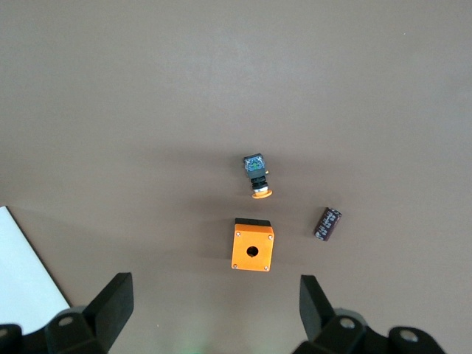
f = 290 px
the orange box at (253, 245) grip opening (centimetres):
7.0
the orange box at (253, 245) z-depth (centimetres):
52.0
